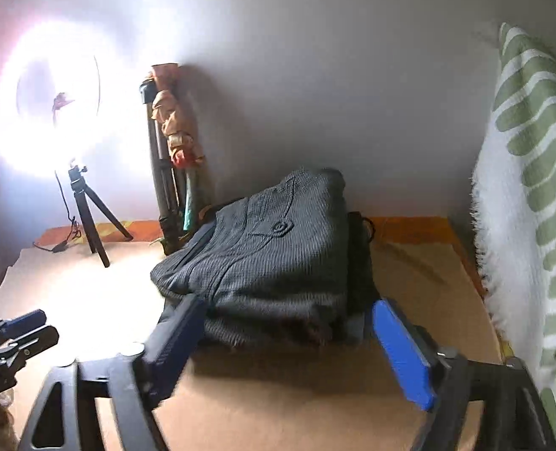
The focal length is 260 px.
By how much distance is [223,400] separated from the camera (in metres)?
0.240

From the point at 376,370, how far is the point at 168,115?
0.437m

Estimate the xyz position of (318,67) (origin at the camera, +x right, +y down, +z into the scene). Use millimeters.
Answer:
(59, -236, 337)

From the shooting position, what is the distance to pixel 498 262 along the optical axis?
0.283m

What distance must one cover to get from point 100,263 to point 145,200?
0.163 m

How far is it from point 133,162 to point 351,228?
0.414 metres

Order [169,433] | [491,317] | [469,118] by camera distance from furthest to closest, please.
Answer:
1. [469,118]
2. [491,317]
3. [169,433]

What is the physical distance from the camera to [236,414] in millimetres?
225

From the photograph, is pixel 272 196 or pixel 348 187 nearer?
pixel 272 196

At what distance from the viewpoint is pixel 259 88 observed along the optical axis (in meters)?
0.366

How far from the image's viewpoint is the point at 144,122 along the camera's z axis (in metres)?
0.400

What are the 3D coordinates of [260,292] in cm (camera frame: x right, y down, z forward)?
(-1.6, 6.1, 23.4)

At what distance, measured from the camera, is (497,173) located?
0.289 metres

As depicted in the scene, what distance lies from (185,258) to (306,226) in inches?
6.05

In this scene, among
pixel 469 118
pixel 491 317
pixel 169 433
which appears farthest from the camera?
pixel 469 118

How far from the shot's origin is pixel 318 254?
0.818ft

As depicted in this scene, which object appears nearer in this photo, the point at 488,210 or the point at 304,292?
the point at 304,292

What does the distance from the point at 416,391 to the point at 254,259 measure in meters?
0.209

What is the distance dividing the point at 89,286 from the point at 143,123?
1.052ft

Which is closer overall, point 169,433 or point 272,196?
point 169,433

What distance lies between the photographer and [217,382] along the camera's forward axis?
25.7 centimetres

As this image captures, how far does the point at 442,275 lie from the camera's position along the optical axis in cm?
34.9

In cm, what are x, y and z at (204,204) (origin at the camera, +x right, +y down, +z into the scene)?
(-13.2, -3.7, 45.8)
